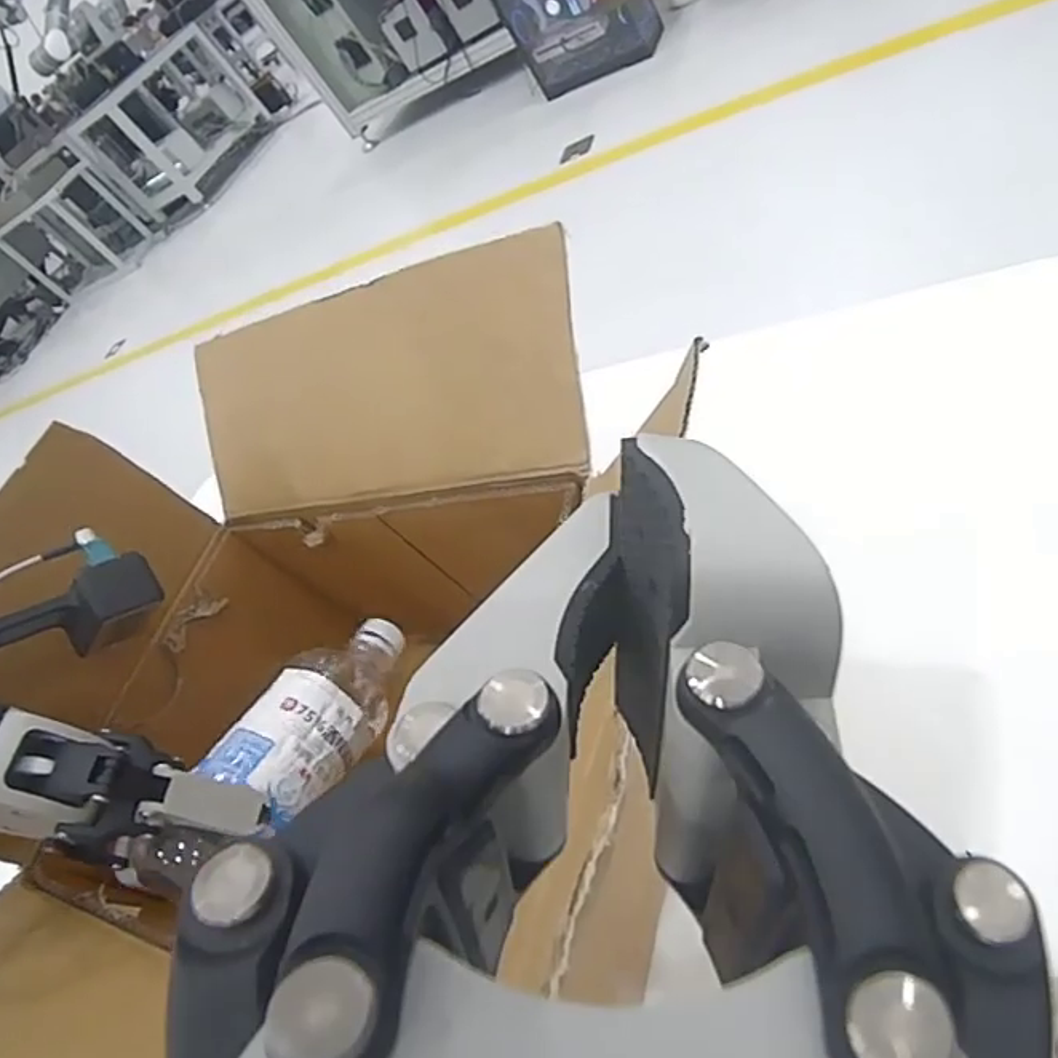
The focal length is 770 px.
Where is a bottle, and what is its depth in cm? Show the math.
Location: (320, 713)
Endpoints: (254, 789), (395, 628)
Size in pixels = √((395 − 254)² + (789 − 628)²) = 214 px
True size ≈ 11.7 cm
Depth = focal length × true size / size in pixels = 770 × 11.7 / 214 = 42.1 cm
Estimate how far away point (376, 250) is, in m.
2.79
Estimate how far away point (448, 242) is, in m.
2.53
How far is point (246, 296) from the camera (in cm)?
316.3
